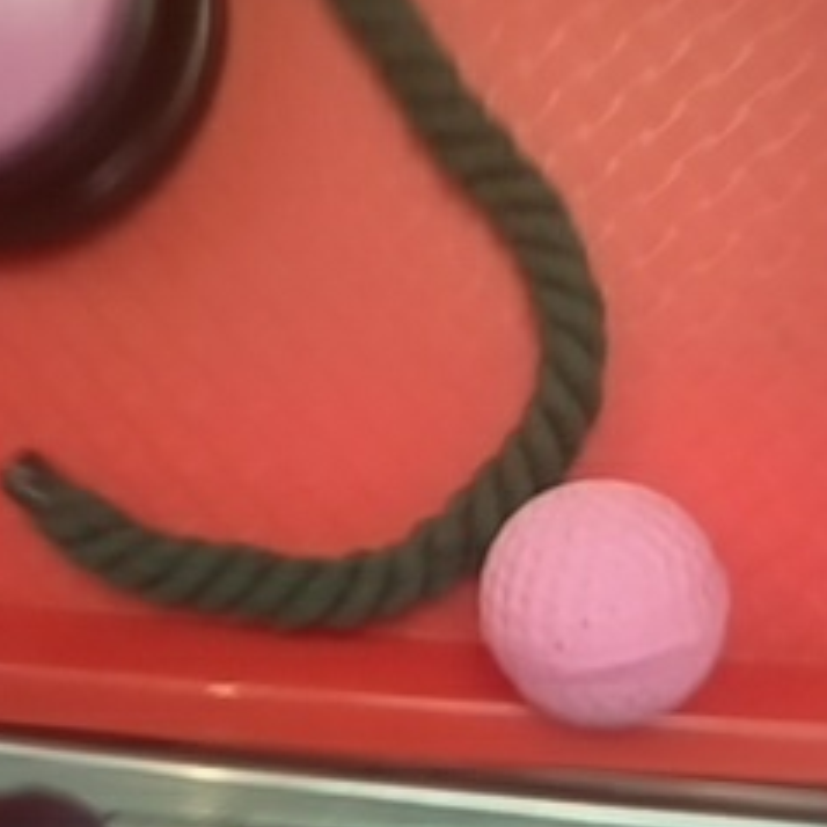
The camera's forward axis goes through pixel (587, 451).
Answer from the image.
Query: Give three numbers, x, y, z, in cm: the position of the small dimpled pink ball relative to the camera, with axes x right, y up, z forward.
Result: [0.2, -2.1, 18.3]
